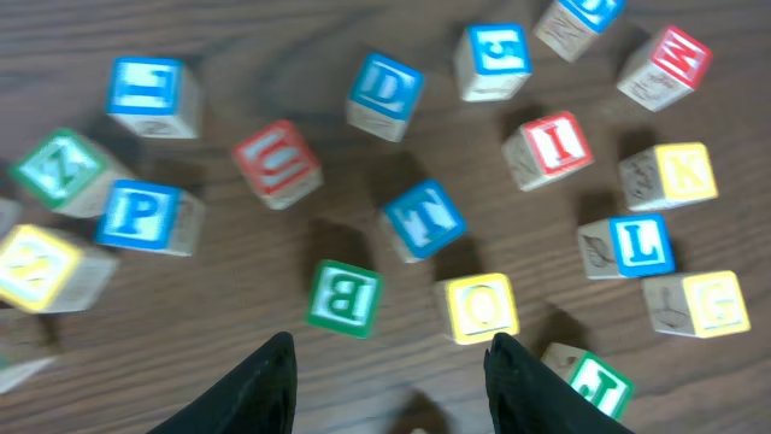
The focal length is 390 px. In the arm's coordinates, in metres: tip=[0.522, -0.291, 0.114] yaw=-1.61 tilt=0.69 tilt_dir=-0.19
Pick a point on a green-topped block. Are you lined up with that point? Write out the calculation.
Green-topped block: pixel (346, 285)
Going straight down, the gripper lands at: (363, 333)
Error right in the image ~ -0.009 m
Error up in the image ~ 0.021 m
Image right, in the arm's axes = (cos(yaw), sin(yaw)) = (cos(-1.61), sin(-1.61)) = (-0.039, -0.999)
Image up, in the arm's axes = (-sin(yaw), cos(yaw)) = (0.999, -0.039)
Move = error right * image right + error up * image up = -0.009 * (-0.039, -0.999) + 0.021 * (0.999, -0.039) = (0.021, 0.008) m
New position = tip + move = (0.522, -0.291) + (0.021, 0.008) = (0.543, -0.283) m
Distance to move = sqrt(0.021**2 + 0.008**2) = 0.022 m
Lined up (within 0.02 m)? 0.022 >= 0.02, so no
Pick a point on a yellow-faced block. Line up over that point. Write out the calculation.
Yellow-faced block: pixel (477, 295)
Going straight down, the gripper lands at: (363, 333)
Error right in the image ~ 0.051 m
Error up in the image ~ 0.017 m
Image right, in the arm's axes = (cos(yaw), sin(yaw)) = (cos(-1.61), sin(-1.61)) = (-0.039, -0.999)
Image up, in the arm's axes = (-sin(yaw), cos(yaw)) = (0.999, -0.039)
Move = error right * image right + error up * image up = 0.051 * (-0.039, -0.999) + 0.017 * (0.999, -0.039) = (0.015, -0.052) m
New position = tip + move = (0.522, -0.291) + (0.015, -0.052) = (0.537, -0.343) m
Distance to move = sqrt(0.015**2 + (-0.052)**2) = 0.054 m
Lined up already (within 0.02 m)? 0.054 >= 0.02, so no
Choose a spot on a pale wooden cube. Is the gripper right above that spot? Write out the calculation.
Pale wooden cube: pixel (694, 300)
Going straight down, the gripper lands at: (363, 333)
Error right in the image ~ 0.162 m
Error up in the image ~ 0.015 m
Image right, in the arm's axes = (cos(yaw), sin(yaw)) = (cos(-1.61), sin(-1.61)) = (-0.039, -0.999)
Image up, in the arm's axes = (-sin(yaw), cos(yaw)) = (0.999, -0.039)
Move = error right * image right + error up * image up = 0.162 * (-0.039, -0.999) + 0.015 * (0.999, -0.039) = (0.009, -0.162) m
New position = tip + move = (0.522, -0.291) + (0.009, -0.162) = (0.531, -0.453) m
Distance to move = sqrt(0.009**2 + (-0.162)**2) = 0.162 m
Lined up (within 0.02 m)? 0.162 >= 0.02, so no
